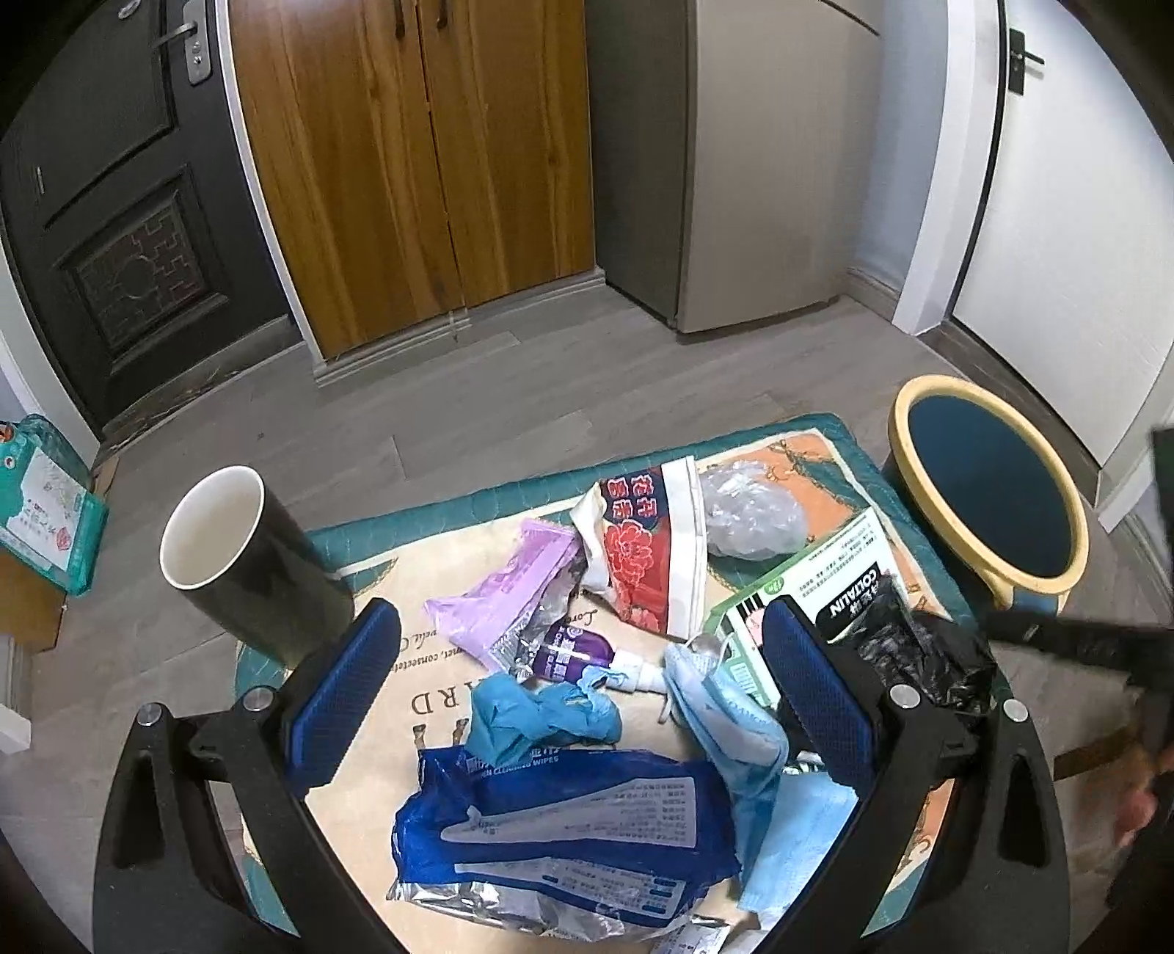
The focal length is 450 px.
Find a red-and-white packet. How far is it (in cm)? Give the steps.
Pixel: (642, 521)
Edge pixels: (632, 473), (654, 632)
Size in the image = sqrt((654 - 632)^2 + (632 - 473)^2) = 161 px
Physical size: about 9.2 cm
Distance from the camera = focal length * physical size / size in the image = 450 * 9.2 / 161 = 25.7 cm
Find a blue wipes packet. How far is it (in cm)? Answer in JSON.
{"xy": [569, 842], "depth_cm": 15.1}
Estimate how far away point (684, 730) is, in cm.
21.4
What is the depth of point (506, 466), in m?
0.66
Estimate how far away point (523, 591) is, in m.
0.23
